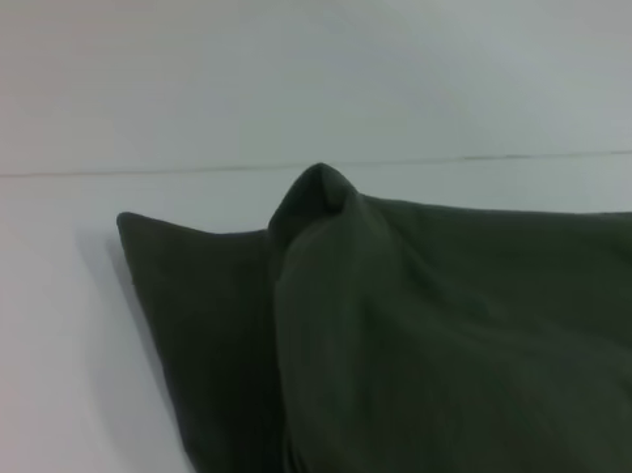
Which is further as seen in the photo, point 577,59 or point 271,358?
point 577,59

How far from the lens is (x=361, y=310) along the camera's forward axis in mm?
299

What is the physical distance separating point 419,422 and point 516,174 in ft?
0.761

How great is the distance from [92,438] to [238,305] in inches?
3.15

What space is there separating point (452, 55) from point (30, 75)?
294mm

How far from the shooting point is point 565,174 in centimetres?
46.2

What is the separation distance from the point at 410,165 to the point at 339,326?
0.162 metres

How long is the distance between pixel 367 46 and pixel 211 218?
0.248m

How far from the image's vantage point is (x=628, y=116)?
1.832 ft

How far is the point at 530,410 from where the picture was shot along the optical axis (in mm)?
265

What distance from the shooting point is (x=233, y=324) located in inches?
11.41

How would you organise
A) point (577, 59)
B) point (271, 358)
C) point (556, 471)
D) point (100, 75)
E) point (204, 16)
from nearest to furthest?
point (556, 471) < point (271, 358) < point (100, 75) < point (204, 16) < point (577, 59)

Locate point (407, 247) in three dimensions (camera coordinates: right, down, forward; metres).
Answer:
(0.040, 0.005, 0.346)

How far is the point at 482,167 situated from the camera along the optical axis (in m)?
0.444

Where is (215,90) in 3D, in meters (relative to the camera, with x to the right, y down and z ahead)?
(-0.055, -0.080, 0.441)

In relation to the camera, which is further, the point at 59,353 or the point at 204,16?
the point at 204,16

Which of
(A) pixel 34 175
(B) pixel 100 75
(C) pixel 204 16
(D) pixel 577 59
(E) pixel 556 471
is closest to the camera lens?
(E) pixel 556 471

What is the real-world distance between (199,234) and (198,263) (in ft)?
0.058

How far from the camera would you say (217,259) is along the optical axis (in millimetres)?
315

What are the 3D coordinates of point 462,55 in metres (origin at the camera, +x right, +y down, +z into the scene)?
(0.104, -0.129, 0.576)

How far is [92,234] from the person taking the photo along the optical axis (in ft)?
1.037

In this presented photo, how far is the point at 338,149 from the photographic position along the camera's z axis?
421 millimetres

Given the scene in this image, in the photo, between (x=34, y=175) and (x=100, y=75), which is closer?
(x=34, y=175)
